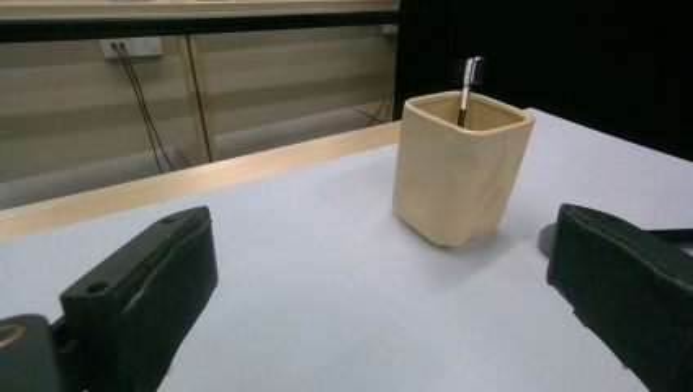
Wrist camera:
The real-world distance between the cream square cup located at (460, 167) and the thin black-handled brush located at (466, 89) is approximately 9 centimeters.
Side to side, the width of the cream square cup is about 10 centimeters.
Depth-wise, of the thin black-handled brush and the cream square cup, the nearer is the cream square cup.
